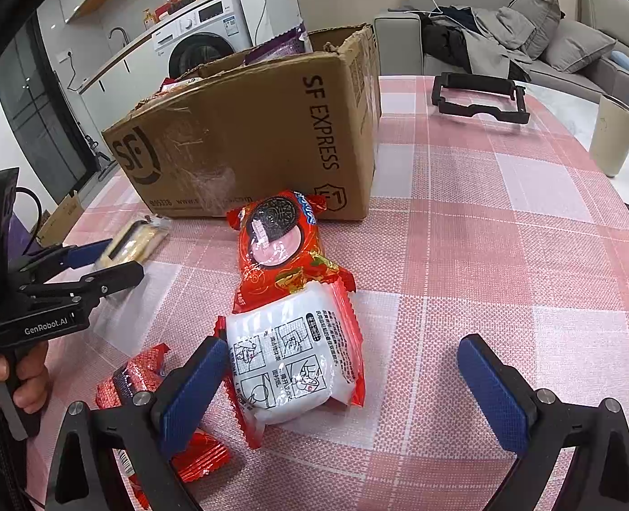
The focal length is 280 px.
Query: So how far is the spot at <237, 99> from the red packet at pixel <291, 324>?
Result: 12.2 cm
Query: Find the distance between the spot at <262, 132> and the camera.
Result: 14.8 cm
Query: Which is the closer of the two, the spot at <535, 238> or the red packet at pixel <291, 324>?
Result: the red packet at pixel <291, 324>
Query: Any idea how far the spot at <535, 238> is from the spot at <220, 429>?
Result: 23.6 cm
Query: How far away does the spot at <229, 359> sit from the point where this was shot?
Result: 11.5 cm
